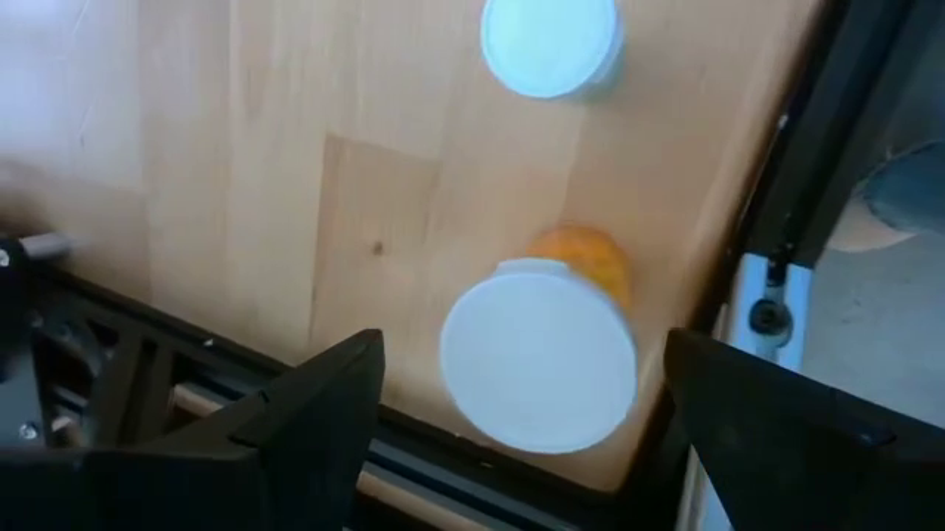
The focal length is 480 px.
Estimate the left/right move needed to align the gripper with the white cap seen at (x=536, y=341). Report lengths in mm. Count right as positive.

3

